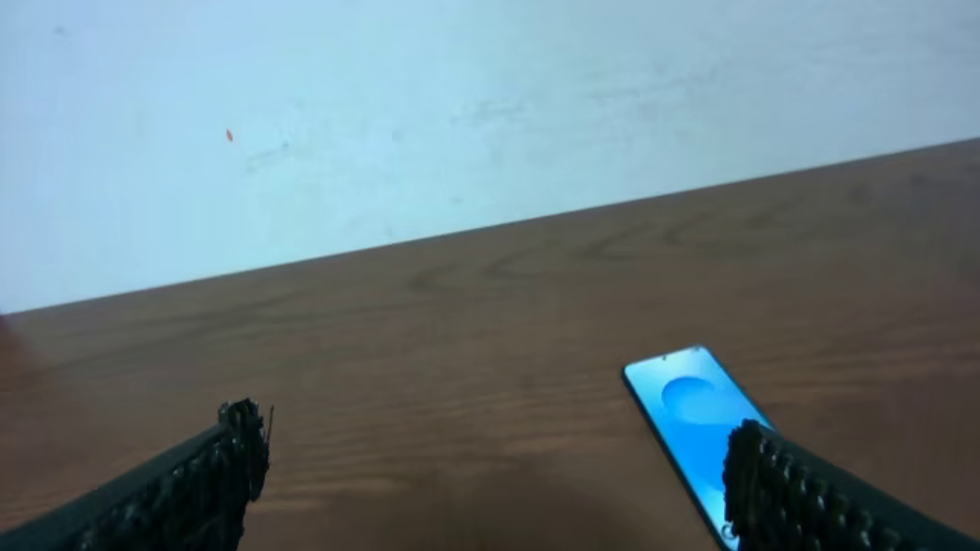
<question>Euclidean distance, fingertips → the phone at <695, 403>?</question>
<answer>Close to 31.1 cm.</answer>
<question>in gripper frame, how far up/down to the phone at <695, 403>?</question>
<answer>You'd move 17.1 cm down.</answer>
